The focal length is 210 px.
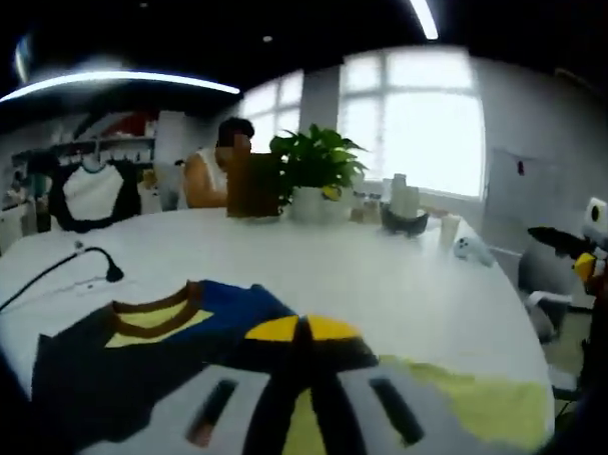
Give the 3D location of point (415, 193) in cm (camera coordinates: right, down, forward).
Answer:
(45.2, -13.7, 75.9)

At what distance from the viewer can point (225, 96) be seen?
387.1cm

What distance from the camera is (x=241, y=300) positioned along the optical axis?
0.243 m

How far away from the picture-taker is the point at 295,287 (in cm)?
30.6

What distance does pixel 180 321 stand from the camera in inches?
7.38

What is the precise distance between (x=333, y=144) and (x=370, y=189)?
1.629 m

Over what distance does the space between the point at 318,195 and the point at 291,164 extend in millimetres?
142

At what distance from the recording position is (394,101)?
1887 mm

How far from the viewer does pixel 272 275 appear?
339 mm

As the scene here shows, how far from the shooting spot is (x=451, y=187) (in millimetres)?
1697

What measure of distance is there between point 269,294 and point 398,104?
7.984 feet

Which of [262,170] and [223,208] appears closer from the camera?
[262,170]

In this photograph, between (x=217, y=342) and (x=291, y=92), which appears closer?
(x=217, y=342)

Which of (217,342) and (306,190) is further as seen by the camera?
(306,190)

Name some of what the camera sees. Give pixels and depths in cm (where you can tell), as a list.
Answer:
- potted plant (314, 172): 70.5 cm
- brown board (251, 184): 77.0 cm
- garment (169, 337): 15.9 cm
- person (213, 172): 104.0 cm
- window (430, 122)
- white table (379, 277): 34.6 cm

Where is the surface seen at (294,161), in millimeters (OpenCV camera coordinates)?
(-31, -227, 696)

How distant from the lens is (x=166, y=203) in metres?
1.207

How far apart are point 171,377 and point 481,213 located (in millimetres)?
2335
